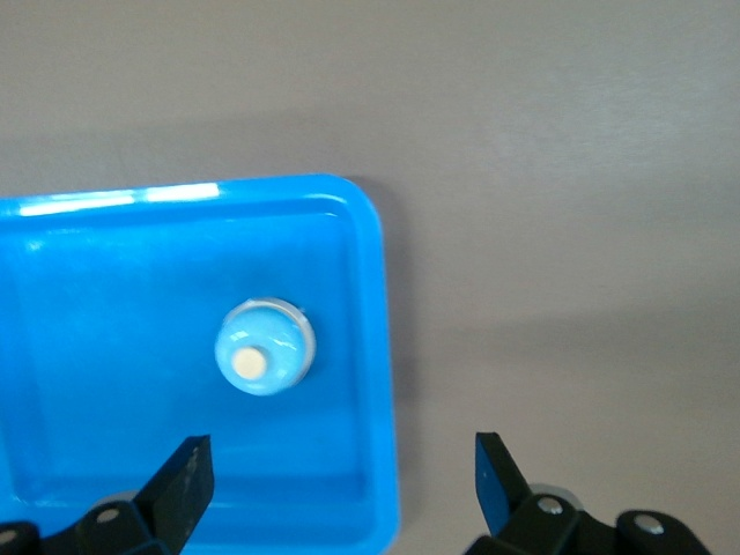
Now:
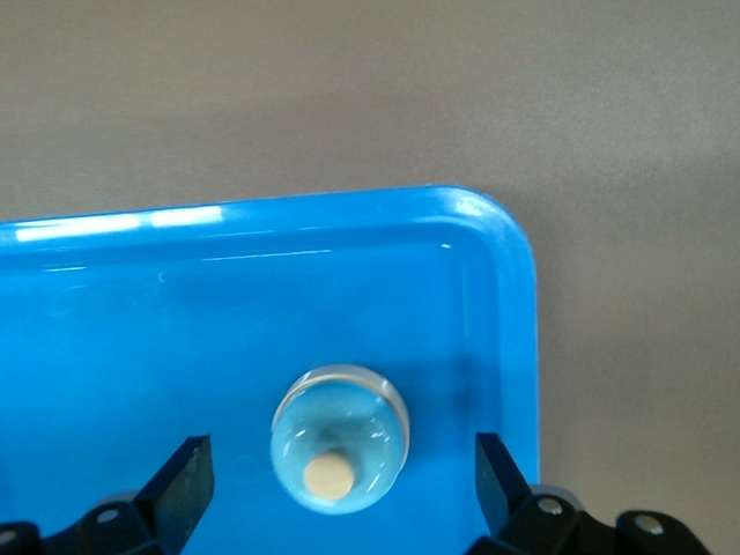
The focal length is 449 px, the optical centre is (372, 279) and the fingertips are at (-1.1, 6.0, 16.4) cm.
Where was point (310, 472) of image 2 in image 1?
[238, 359]
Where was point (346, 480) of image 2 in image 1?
[261, 365]
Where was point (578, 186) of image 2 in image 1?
[420, 176]
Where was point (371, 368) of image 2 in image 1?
[289, 301]
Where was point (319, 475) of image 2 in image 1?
[243, 361]
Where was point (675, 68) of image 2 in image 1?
[484, 98]
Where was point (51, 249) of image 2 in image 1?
[68, 215]
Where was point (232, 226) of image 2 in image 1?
[194, 200]
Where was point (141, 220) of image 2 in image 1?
[131, 196]
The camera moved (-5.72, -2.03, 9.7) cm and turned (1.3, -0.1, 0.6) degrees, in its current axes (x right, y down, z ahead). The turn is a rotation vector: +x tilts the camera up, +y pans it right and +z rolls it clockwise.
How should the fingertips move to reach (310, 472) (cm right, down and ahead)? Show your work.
Match in image 1: (238, 359)
Lens distortion: small
Without the rotation = (238, 359) rotated by (-1.3, 0.1, -0.6) degrees = (239, 371)
Parallax in y = 371 - 472 = -101 px
Pixels from centre = 371 - 279 = 92 px
Depth = (focal length * move down - pixels from centre * move ahead) / parallax = (449 * (-2.03) - 92 * 9.7) / (-101) = (-911.47 - 892.4) / (-101) = -1803.87 / (-101) = 17.9 cm
Right of the camera = (x - centre x) * depth / focal length = (310 - 372) * 17.9 / 449 = -2.5 cm
Down from the camera = (y - centre y) * depth / focal length = (472 - 279) * 17.9 / 449 = 7.7 cm
From the fingertips = (right, down, depth) - fingertips = (-2.5, 7.7, 17.9) - (-1.1, 6.0, 16.4) = (-1.4, 1.7, 1.5) cm
If I closed now, would that point be between the fingertips? no
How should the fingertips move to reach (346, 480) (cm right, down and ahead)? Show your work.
Match in image 1: (261, 365)
Lens distortion: small
Without the rotation = (261, 365) rotated by (-1.3, 0.1, -0.6) degrees = (262, 377)
Parallax in y = 377 - 480 = -103 px
Pixels from centre = 377 - 279 = 98 px
Depth = (focal length * move down - pixels from centre * move ahead) / parallax = (449 * (-2.03) - 98 * 9.7) / (-103) = (-911.47 - 950.6) / (-103) = -1862.07 / (-103) = 18.1 cm
Right of the camera = (x - centre x) * depth / focal length = (346 - 372) * 18.1 / 449 = -1.0 cm
Down from the camera = (y - centre y) * depth / focal length = (480 - 279) * 18.1 / 449 = 8.1 cm
From the fingertips = (right, down, depth) - fingertips = (-1.0, 8.1, 18.1) - (-1.1, 6.0, 16.4) = (0.1, 2.1, 1.7) cm
If I closed now, would that point be between the fingertips? no
